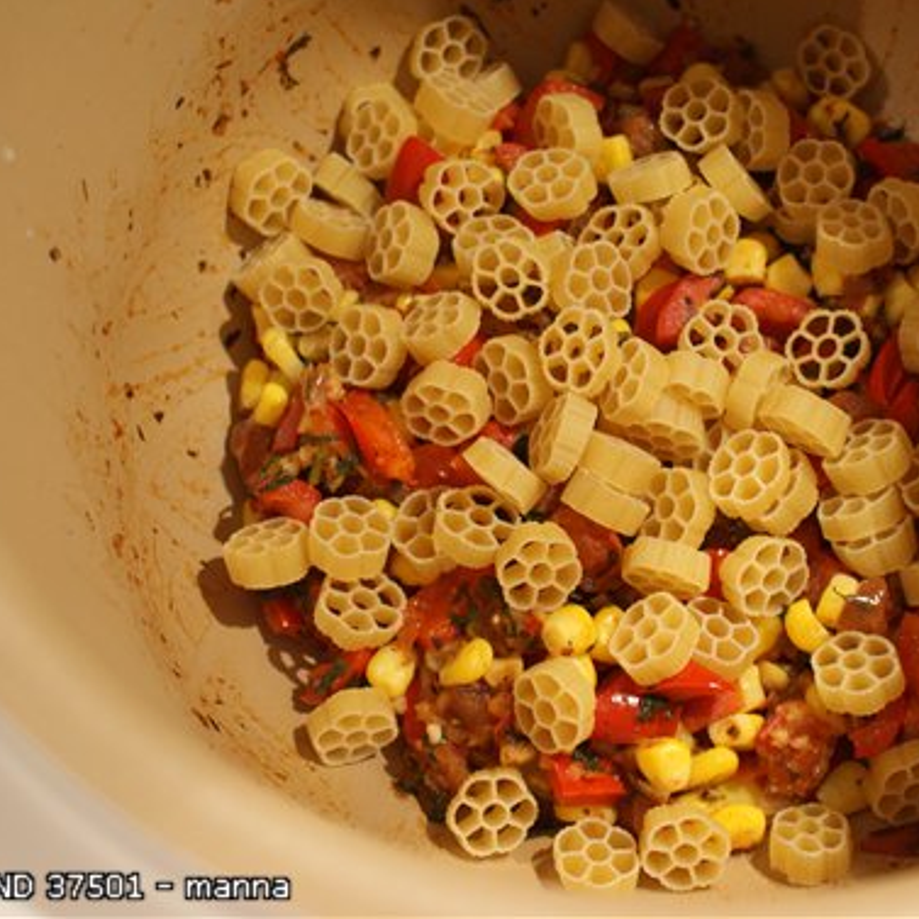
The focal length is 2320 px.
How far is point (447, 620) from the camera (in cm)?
48.5
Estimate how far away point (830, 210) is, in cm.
51.4
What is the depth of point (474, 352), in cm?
50.1
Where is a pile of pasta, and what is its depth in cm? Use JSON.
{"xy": [671, 449], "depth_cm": 49.3}
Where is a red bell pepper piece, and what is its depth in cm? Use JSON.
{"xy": [379, 437], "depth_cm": 49.3}
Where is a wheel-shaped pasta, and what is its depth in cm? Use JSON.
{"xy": [554, 703], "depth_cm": 46.1}
